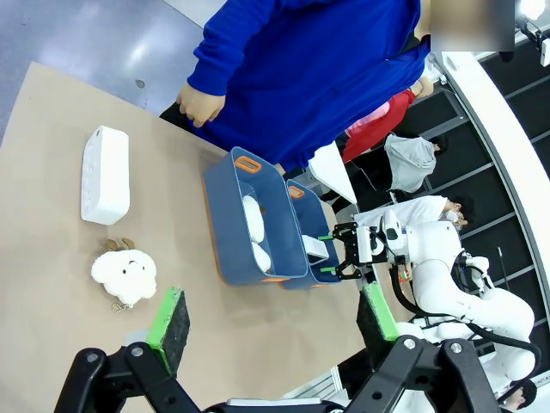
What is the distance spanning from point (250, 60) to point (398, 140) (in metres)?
3.106

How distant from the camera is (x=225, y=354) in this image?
50.9 cm

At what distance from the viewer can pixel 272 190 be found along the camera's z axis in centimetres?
79.7

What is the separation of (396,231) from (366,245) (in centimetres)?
7.6

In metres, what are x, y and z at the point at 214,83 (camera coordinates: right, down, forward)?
(-0.128, -0.268, 0.544)

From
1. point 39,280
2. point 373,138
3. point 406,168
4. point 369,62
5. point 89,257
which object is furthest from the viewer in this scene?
point 406,168

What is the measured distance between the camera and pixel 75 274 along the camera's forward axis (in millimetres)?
348

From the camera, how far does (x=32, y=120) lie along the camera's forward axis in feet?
1.150

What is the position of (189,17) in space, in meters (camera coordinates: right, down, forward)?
(-0.843, -1.887, 2.335)

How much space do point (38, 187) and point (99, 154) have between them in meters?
0.103

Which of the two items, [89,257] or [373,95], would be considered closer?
[89,257]

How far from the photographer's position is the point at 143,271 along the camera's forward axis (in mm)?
403

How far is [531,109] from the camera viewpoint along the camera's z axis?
3274mm

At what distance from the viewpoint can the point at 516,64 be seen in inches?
134.48

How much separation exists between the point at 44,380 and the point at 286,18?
0.775 m

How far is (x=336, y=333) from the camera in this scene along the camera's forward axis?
0.877 metres

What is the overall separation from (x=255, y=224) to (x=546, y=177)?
448.2 cm

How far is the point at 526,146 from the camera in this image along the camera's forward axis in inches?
132.47

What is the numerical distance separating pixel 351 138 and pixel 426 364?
2.834m

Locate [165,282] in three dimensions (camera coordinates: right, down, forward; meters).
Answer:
(-0.188, 0.097, 0.473)

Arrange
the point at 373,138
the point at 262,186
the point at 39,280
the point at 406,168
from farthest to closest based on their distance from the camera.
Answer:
the point at 406,168
the point at 373,138
the point at 262,186
the point at 39,280

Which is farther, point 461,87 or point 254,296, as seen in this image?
point 461,87

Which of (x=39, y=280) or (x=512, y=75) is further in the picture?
(x=512, y=75)
